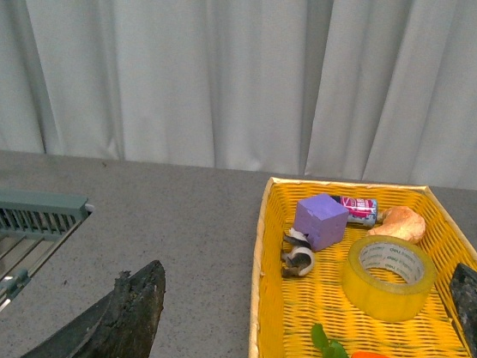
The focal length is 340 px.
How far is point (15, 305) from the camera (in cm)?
42.4
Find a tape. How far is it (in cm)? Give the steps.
Pixel: (387, 300)
Endpoints: (348, 259), (427, 297)
Size in the image = √((427 - 348)² + (297 - 259)²) = 88 px
Actual size ≈ 10.2 cm
Depth = focal length × actual size / size in the image = 340 × 10.2 / 88 = 39.4 cm
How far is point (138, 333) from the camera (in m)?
0.08
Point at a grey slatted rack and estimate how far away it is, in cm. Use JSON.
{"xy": [38, 221], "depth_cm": 62.0}
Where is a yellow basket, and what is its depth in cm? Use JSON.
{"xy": [286, 306], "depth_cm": 42.9}
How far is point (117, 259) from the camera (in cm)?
49.8
